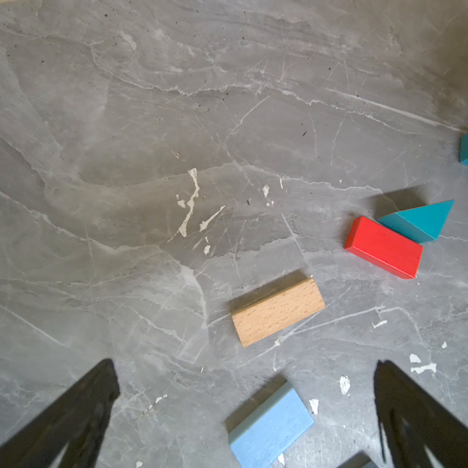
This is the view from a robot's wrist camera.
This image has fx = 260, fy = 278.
Query: I need to center on the triangle block seen at (417, 223). Shift left or right?
A: right
B: left
Result: A
Query: What lateral correction lines the TCP up with the light-blue block seen at (279, 421)?
A: 2.9 centimetres left
B: 2.9 centimetres right
Result: B
Query: How far is the red rectangular block seen at (378, 244) from where the fingertips are?
A: 37.6 centimetres
B: 8.6 centimetres
C: 17.9 centimetres
Result: C
Query: How much farther forward along the approach axis is the triangle block seen at (417, 223) than the fingertips?
A: 43.5 centimetres
B: 13.2 centimetres
C: 78.8 centimetres
D: 24.0 centimetres
Result: B
